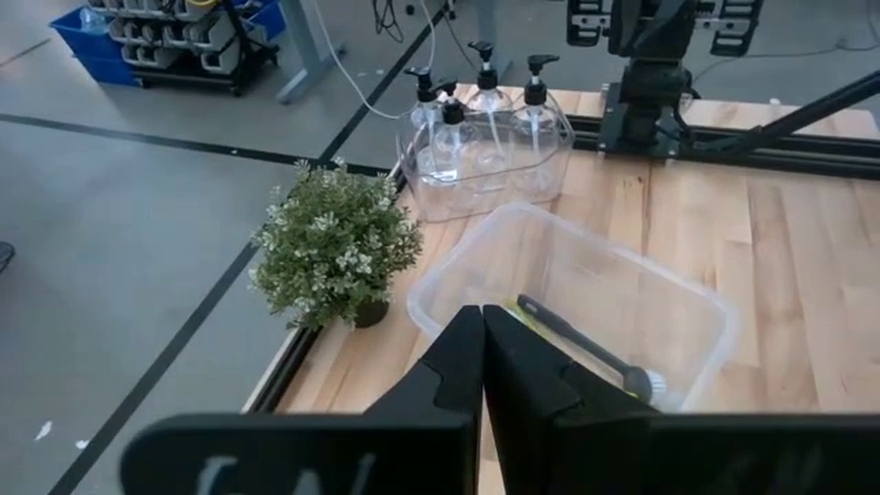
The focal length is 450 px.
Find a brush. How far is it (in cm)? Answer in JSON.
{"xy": [642, 380], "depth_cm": 47.0}
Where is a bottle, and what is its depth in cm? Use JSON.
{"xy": [490, 105], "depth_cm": 65.2}
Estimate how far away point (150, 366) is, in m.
1.62
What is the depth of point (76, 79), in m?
3.38
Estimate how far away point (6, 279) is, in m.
2.03
